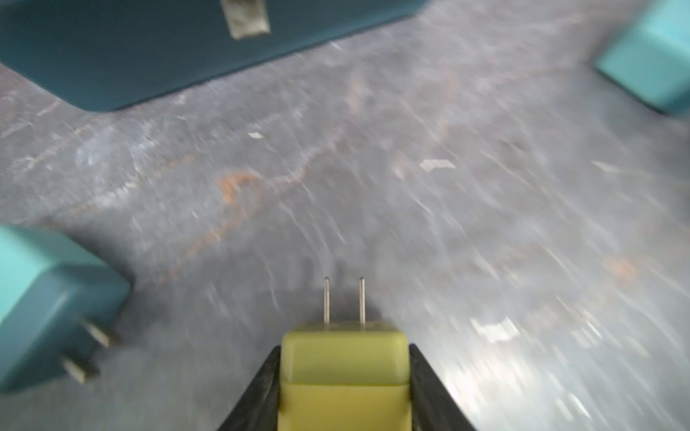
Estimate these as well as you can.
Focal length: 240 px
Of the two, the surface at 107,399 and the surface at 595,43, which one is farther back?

the surface at 595,43

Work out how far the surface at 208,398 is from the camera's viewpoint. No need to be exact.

10 centimeters

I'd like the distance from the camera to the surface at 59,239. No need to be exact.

10 centimeters

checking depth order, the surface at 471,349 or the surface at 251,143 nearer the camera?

the surface at 471,349

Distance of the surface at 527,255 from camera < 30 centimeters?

yep

